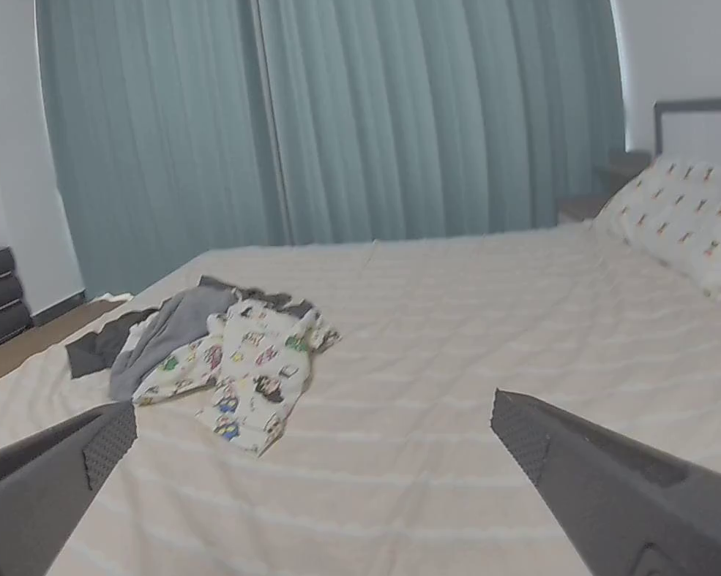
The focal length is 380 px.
Q: How far does the camera sit from pixel (186,202) (metres)? Use a full sentence.
A: The depth of pixel (186,202) is 1.90 m.
Q: Do you think pixel (94,142) or pixel (337,544) is closer to the camera? Use a full sentence.
A: Comparing how far pixel (94,142) and pixel (337,544) are from the camera, the nearer is pixel (337,544).
Q: What is the distance between pixel (181,64) and pixel (186,202), measured point to point (metres)? Use a full sentence.
A: The 3D distance between pixel (181,64) and pixel (186,202) comes to 0.75 m.
